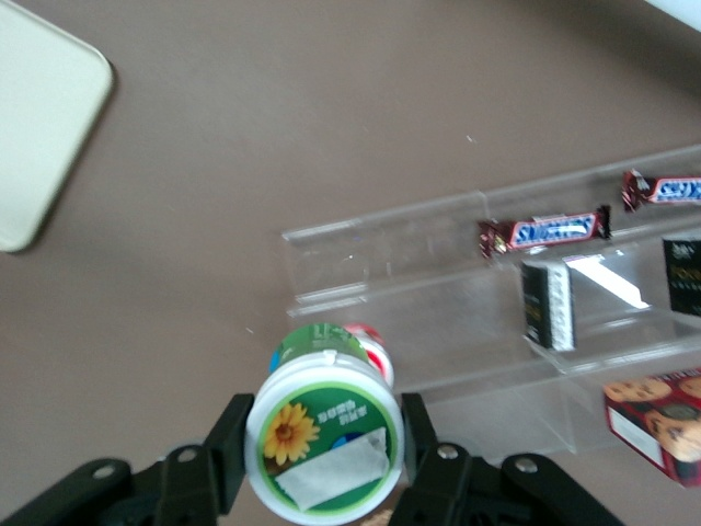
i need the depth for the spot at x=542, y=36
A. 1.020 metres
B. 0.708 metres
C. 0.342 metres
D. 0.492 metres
D. 0.492 metres
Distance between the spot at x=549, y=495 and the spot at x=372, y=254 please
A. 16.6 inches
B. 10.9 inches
A. 16.6 inches
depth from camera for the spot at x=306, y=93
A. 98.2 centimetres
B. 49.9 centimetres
B. 49.9 centimetres
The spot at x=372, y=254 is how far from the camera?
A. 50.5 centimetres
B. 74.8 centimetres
A. 50.5 centimetres
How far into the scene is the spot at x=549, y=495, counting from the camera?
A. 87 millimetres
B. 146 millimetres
A. 87 millimetres
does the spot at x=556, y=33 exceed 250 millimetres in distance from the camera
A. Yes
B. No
A. Yes
